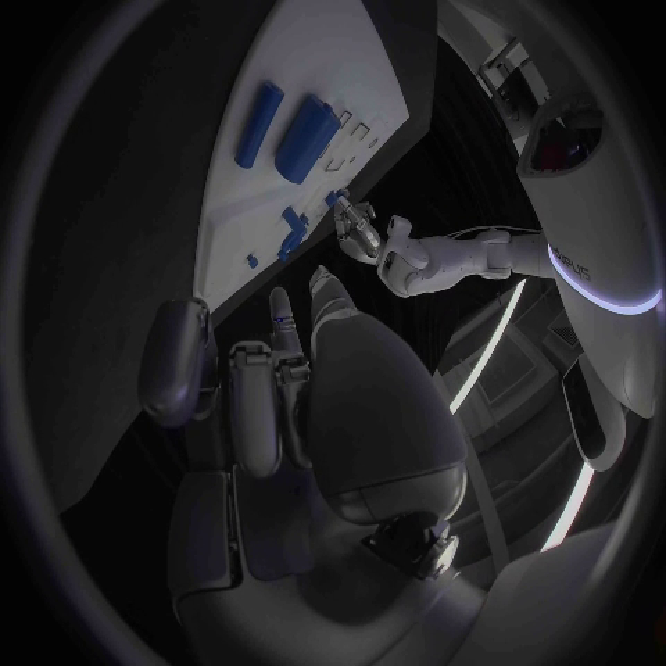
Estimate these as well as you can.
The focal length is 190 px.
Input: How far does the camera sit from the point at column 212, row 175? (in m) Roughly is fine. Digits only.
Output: 0.10
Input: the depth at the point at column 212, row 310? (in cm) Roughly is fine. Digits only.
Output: 30
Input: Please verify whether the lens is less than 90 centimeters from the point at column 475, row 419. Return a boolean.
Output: False
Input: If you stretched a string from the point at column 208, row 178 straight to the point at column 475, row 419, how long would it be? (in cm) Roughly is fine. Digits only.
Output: 297
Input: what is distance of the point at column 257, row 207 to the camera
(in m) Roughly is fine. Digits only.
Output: 0.16
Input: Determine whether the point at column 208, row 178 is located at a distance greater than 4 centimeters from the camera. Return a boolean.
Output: True
